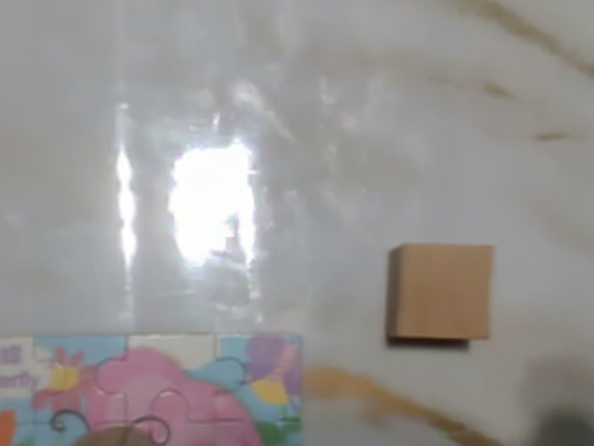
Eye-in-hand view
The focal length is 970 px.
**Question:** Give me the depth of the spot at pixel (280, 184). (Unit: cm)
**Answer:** I'd say 33.9 centimeters.

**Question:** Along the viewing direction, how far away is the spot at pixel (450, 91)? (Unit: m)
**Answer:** About 0.347 meters from the camera.

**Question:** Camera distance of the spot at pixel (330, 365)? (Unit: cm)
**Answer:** I'd say 33.5 centimeters.

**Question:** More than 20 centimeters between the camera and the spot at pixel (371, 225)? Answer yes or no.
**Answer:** Yes.

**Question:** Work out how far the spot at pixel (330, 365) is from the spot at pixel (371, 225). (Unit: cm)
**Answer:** Somewhere around 5.0 centimeters.

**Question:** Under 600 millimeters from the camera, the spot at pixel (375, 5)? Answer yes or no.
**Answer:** Yes.

